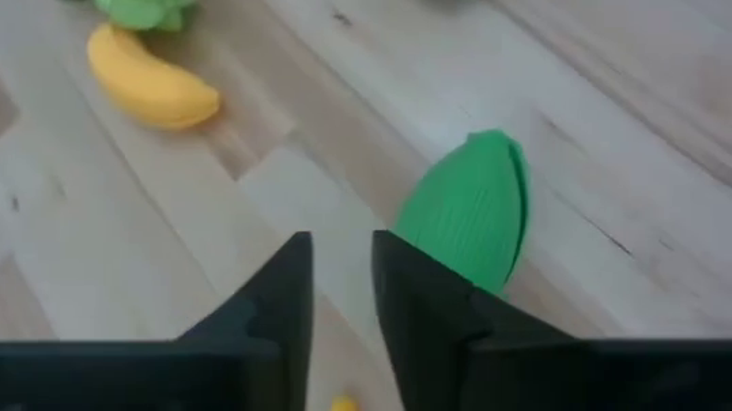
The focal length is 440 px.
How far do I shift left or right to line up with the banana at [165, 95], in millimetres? 82 mm left
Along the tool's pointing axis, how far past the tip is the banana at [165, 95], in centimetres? about 13.4 cm
